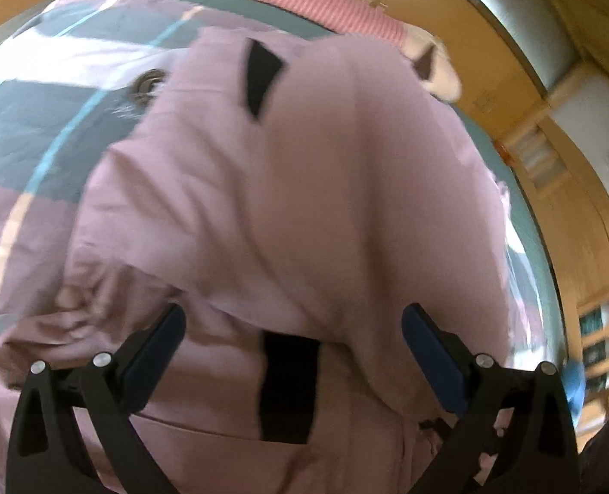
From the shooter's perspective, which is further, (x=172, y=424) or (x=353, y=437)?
(x=353, y=437)

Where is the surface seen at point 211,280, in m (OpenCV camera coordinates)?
(-0.051, 0.019, 0.140)

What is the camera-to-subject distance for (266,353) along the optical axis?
0.532 ft

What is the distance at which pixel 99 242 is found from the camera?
0.123 meters

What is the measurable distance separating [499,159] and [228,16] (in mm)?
1381

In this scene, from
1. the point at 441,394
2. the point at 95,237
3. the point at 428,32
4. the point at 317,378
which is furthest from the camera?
the point at 428,32

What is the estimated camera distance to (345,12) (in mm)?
601

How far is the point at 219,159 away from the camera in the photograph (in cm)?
15.2

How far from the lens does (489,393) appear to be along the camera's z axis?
0.050 metres

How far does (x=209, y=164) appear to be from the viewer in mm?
149

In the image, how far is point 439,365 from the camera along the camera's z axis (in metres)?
0.076

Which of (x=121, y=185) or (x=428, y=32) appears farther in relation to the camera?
(x=428, y=32)

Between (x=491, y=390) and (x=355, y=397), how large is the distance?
0.138m

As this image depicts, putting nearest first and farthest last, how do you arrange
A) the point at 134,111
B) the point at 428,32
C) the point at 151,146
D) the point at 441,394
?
the point at 441,394 → the point at 151,146 → the point at 134,111 → the point at 428,32

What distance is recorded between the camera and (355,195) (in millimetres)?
124

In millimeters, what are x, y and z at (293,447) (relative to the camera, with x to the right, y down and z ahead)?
(-6, 132, 137)

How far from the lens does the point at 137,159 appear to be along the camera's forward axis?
0.137 metres

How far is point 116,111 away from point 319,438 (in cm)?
34.9

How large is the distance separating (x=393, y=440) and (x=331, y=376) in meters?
0.072

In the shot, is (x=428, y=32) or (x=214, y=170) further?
(x=428, y=32)

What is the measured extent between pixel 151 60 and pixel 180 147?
25.2cm

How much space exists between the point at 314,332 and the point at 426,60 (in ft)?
3.097

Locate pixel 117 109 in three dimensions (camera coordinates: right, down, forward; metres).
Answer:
(-0.198, -0.143, 0.201)
